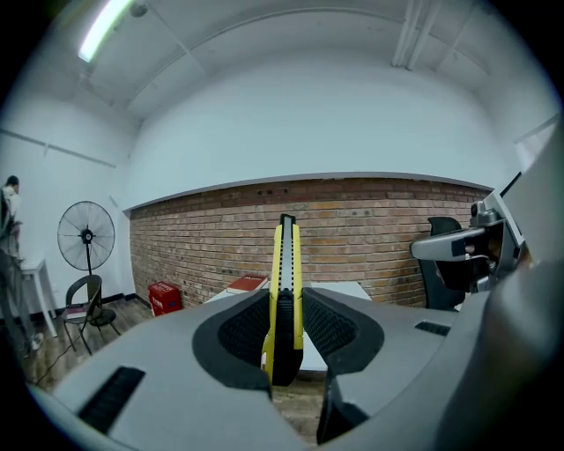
### As seen in the photo, which lies farther from the camera: pixel (366, 173) or the slim yellow-and-black knife at pixel (285, 261)?
Pixel (366, 173)

### I'd like the distance from the camera to pixel (221, 152).
849 mm

### For the log: distance between pixel (286, 280) and the slim yellow-and-black knife at pixel (285, 261)?
18 mm

